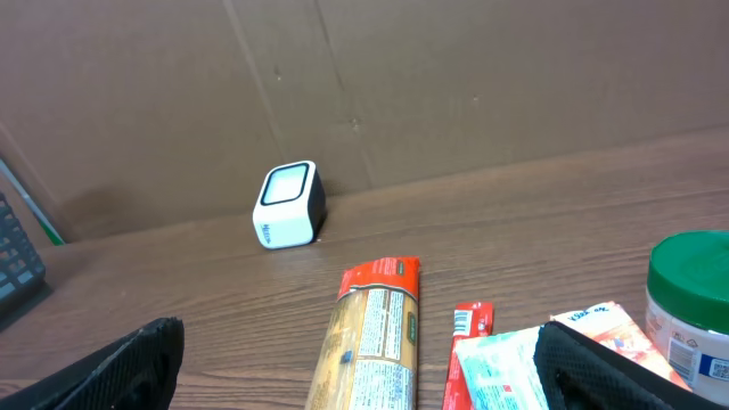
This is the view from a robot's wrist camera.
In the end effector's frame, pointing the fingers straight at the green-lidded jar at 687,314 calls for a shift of 18 cm right and 7 cm down.
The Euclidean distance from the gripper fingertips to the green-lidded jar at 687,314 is 21 cm.
